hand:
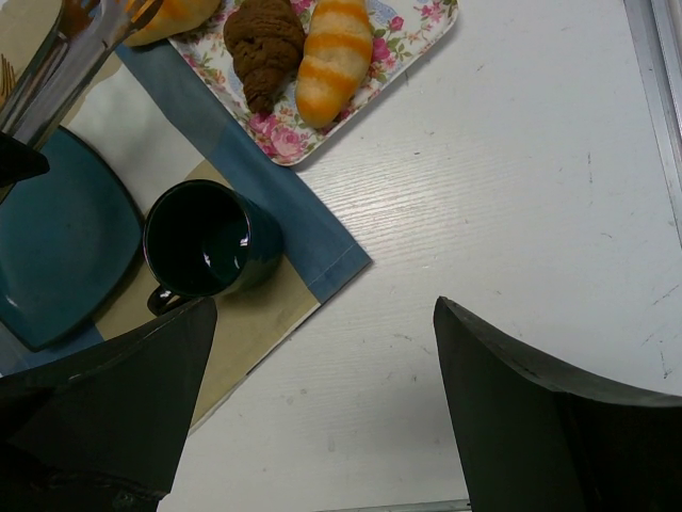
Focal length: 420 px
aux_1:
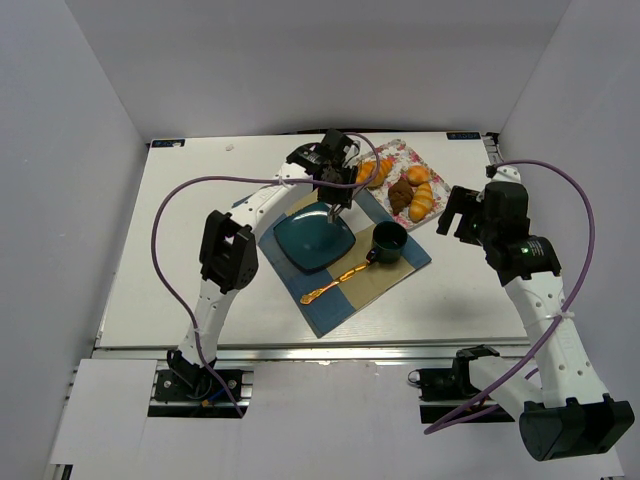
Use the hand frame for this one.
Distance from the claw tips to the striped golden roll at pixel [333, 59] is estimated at 11 inches.
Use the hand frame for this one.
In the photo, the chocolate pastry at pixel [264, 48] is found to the left of the gripper.
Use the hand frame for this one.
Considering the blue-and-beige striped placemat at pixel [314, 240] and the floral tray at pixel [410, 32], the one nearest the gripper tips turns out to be the blue-and-beige striped placemat.
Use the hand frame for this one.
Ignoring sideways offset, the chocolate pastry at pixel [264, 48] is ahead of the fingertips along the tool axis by 11 inches.
